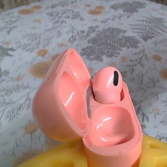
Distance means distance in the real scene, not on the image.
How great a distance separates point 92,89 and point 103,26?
1.383 ft

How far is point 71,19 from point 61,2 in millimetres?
124

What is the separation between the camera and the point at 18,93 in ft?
1.039

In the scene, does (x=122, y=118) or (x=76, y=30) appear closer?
(x=122, y=118)

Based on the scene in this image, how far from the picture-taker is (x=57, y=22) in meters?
0.508

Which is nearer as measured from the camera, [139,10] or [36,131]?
[36,131]

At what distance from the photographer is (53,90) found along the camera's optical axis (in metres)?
0.064

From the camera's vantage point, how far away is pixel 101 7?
0.594m

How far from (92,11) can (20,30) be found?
20.4cm

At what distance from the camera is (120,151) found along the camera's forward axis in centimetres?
6.5

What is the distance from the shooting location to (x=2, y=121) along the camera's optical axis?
27.7 centimetres

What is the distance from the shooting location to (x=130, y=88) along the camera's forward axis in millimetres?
323

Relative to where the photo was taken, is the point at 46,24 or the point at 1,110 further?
the point at 46,24

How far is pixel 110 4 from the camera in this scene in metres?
0.616

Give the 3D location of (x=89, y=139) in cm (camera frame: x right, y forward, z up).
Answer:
(0.2, 7.3, -1.9)

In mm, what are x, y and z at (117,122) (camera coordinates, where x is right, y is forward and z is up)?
(14, 82, -15)

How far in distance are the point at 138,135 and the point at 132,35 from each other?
419 millimetres
